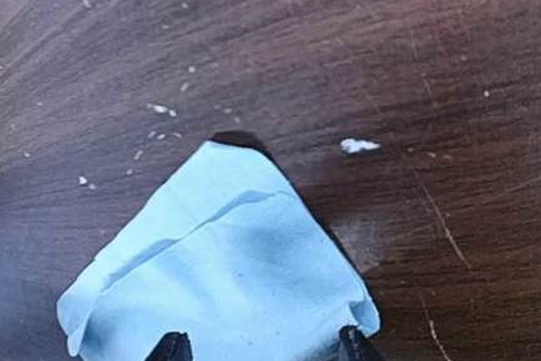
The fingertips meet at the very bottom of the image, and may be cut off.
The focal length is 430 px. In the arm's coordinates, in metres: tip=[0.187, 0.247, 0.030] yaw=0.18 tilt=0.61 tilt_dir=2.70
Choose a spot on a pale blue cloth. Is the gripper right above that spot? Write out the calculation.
Pale blue cloth: at (226, 263)
Going straight down, the gripper lands at: (298, 315)
Error right in the picture ≈ -0.022 m
Error up in the picture ≈ 0.013 m
Picture right, in the arm's axes = (cos(yaw), sin(yaw)) = (cos(0.18), sin(0.18)) = (0.984, 0.179)
Picture up, in the arm's axes = (-sin(yaw), cos(yaw)) = (-0.179, 0.984)
Move = error right × picture right + error up × picture up = -0.022 × (0.984, 0.179) + 0.013 × (-0.179, 0.984) = (-0.024, 0.009) m
Target = tip + move = (0.187, 0.247) + (-0.024, 0.009) = (0.163, 0.256) m
Distance to move = √((-0.024)² + 0.009²) = 0.026 m
Lined up (within 0.02 m)? 0.026 ≥ 0.02, so no
